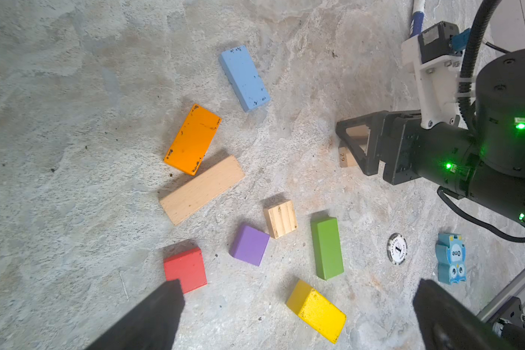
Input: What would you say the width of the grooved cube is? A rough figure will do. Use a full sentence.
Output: The true width of the grooved cube is 3 centimeters.
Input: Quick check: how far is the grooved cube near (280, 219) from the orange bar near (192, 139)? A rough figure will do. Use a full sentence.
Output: Going straight from the grooved cube to the orange bar near (192, 139) covers 12 centimeters.
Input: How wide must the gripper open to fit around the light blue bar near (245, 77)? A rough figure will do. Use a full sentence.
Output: The light blue bar near (245, 77) has a width of 3 centimeters.
